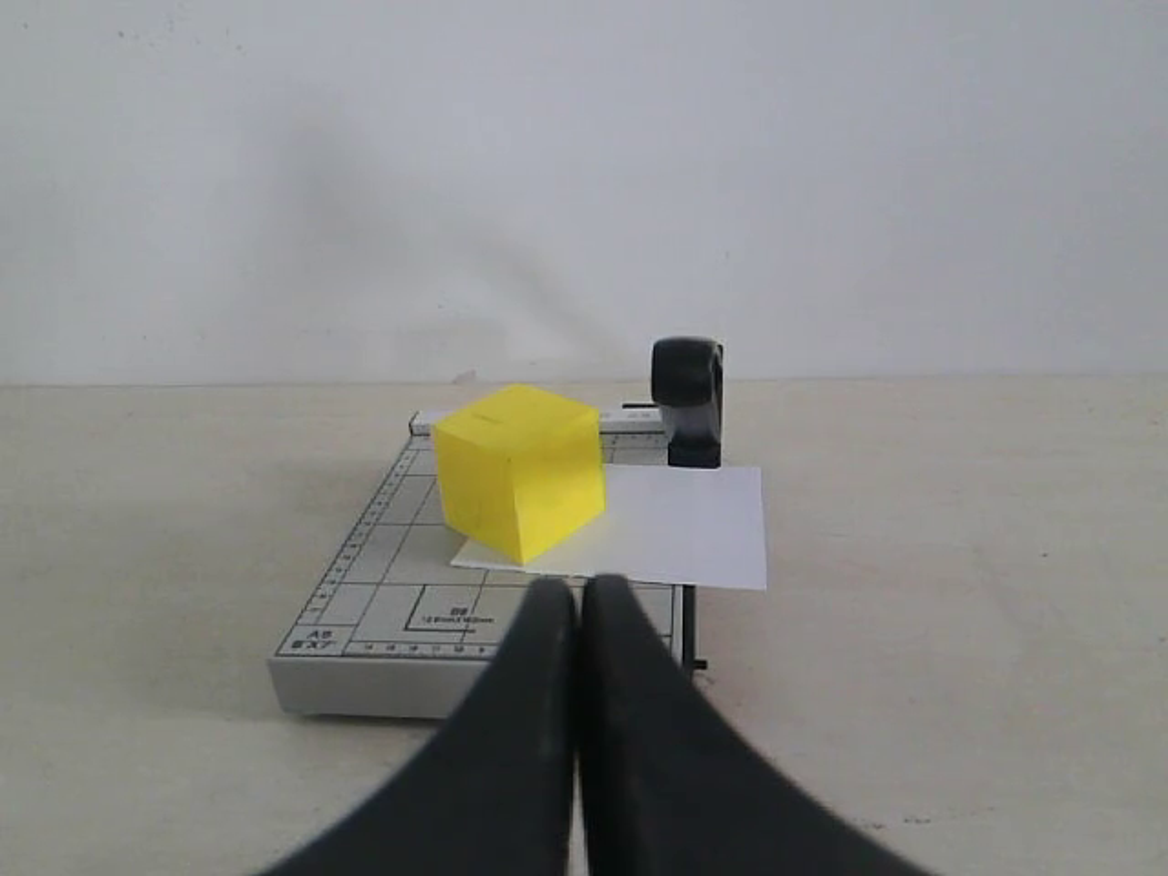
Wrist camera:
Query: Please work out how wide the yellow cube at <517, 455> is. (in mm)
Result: 82 mm
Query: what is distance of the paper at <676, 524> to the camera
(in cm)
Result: 45.0 cm
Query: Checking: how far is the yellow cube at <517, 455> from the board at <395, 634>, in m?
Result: 0.094 m
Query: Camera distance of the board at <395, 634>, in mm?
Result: 394 mm
